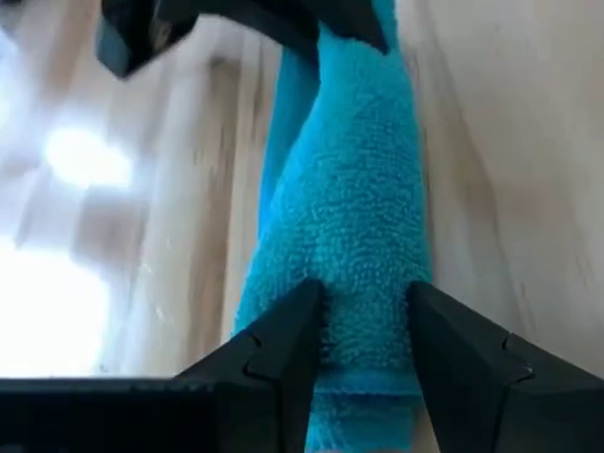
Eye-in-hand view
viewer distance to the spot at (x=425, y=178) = 133 mm
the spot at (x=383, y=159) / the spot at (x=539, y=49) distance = 76 mm
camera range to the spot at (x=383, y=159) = 114 mm
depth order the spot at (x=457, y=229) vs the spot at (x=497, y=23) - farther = the spot at (x=497, y=23)
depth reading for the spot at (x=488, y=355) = 64 mm
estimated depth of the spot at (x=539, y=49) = 135 mm
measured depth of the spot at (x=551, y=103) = 125 mm
